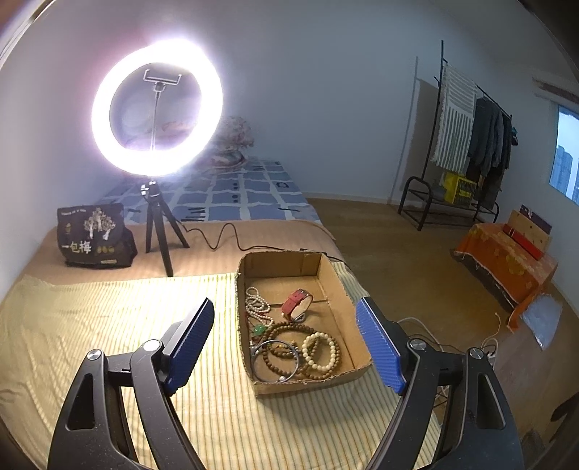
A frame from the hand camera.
* **camera range to the dark printed bag at (94, 235):** 0.38 meters
* **camera-nearest of the black tripod at (161, 231) and the small green pendant at (259, 330):** The small green pendant
* **camera-to-cardboard tray at (347, 311) distance:** 0.34 meters
* **depth excess of point (323, 129) over point (258, 299):** 1.20 meters
* **3D dist the black tripod at (161, 231) to point (320, 141):** 1.53 meters
* **extra depth of point (329, 141) over point (377, 319):** 1.55 meters
